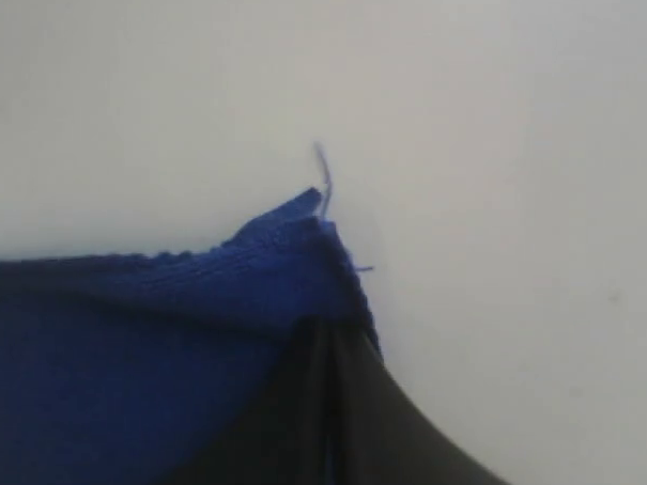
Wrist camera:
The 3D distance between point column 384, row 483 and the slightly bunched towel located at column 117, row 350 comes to 3 in.
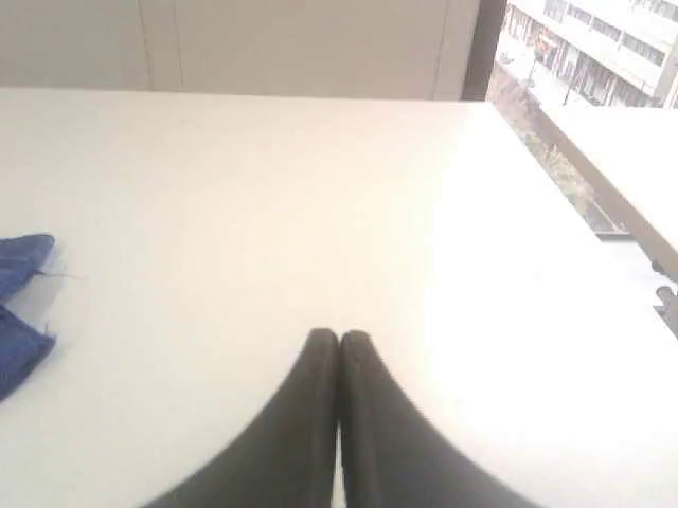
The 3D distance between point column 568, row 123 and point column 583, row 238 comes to 12 in.
